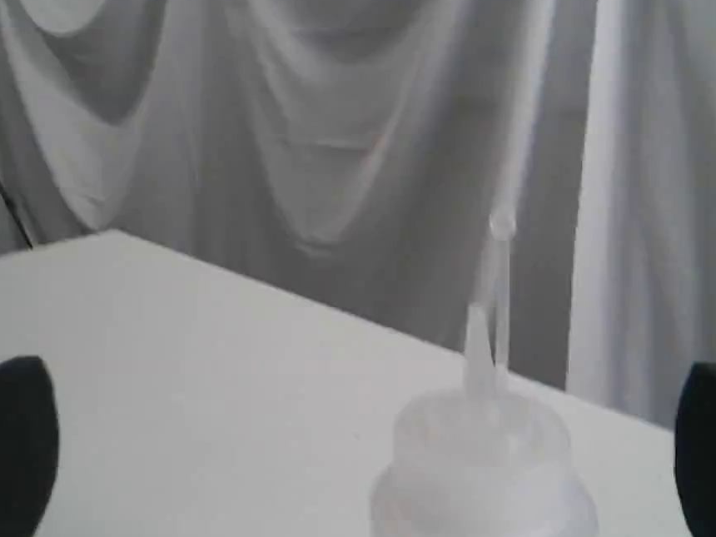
<question>What's the range from the camera to the surface at x=180, y=425?</question>
<answer>Seen from the camera, the surface at x=180, y=425 lies at a depth of 57.7 centimetres.</answer>
<question>Locate a squeeze bottle and estimate the distance from the camera (cm).</question>
<answer>x=488, y=465, 21.5 centimetres</answer>
<question>Find the distance between the surface at x=358, y=412 and the camera.</question>
<answer>The photo places the surface at x=358, y=412 at a depth of 60.9 centimetres.</answer>
